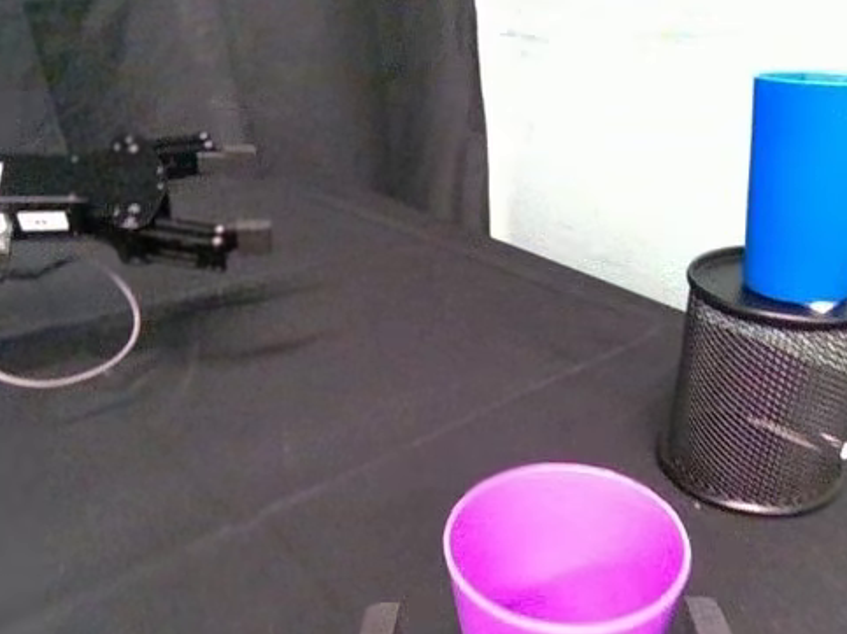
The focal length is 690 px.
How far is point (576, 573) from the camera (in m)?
0.21
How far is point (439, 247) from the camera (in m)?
0.62
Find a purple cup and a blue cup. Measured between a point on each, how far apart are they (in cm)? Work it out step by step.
Purple cup: at (569, 557), depth ≈ 21.0 cm
Blue cup: at (833, 135), depth ≈ 23.6 cm
Offset across the image ≈ 16.8 cm
Depth offset = 23.6 − 21.0 = 2.6 cm
Straight-line distance = √(offset across the image² + depth offset²) = √(16.8² + 2.6²) = 17.0 cm
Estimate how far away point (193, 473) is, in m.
0.33
